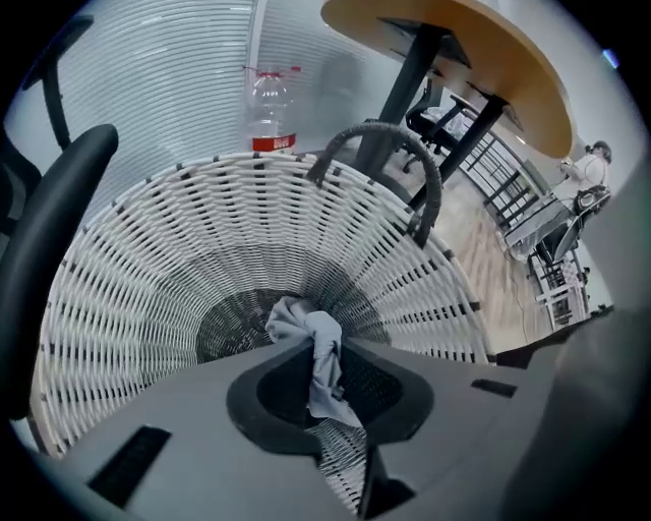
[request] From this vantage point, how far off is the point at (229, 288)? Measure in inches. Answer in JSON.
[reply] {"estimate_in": 11.6}
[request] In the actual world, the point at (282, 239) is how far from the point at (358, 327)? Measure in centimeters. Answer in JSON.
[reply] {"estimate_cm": 20.8}
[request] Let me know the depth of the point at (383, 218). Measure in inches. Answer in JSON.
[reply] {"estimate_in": 5.6}
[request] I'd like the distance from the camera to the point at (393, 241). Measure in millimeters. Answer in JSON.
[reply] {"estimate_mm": 147}
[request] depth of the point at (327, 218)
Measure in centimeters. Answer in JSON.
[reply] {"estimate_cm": 18.1}
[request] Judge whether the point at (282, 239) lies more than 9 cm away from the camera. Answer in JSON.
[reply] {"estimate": true}
